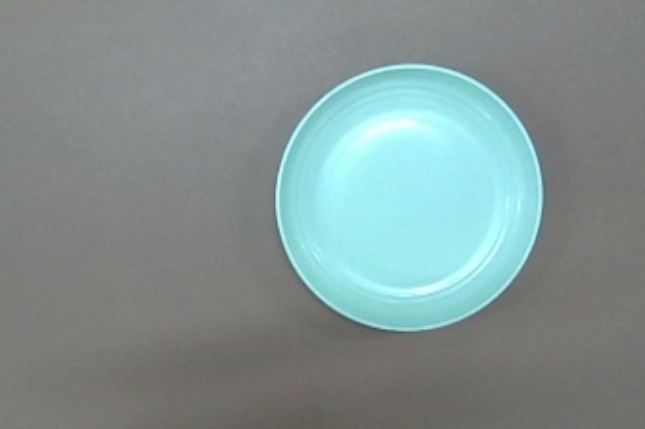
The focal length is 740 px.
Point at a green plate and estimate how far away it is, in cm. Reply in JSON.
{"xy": [410, 171], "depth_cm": 56.4}
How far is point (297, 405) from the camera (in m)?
0.59
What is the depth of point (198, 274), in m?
0.58
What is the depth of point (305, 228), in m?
0.56
